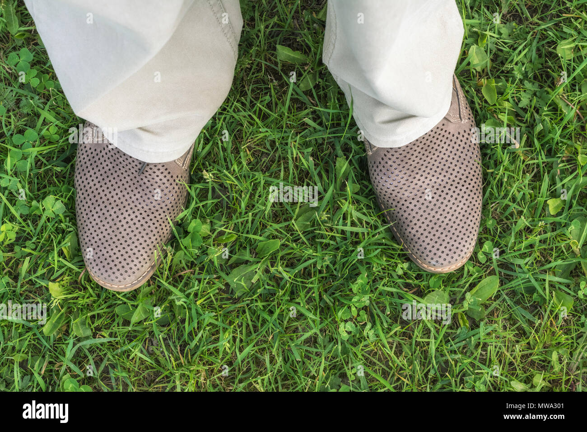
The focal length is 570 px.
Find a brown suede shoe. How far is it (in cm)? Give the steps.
Pixel: (434, 190)
Edges: (428, 271), (455, 77)
Size in pixels = sqrt((455 - 428)**2 + (271 - 77)**2) = 196 px
Physical size ~ 18.5 cm
Distance from the camera = focal length * physical size / size in pixels = 570 * 18.5 / 196 = 53.8 cm
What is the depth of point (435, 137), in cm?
52.8
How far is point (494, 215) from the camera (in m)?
0.578
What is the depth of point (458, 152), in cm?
53.8
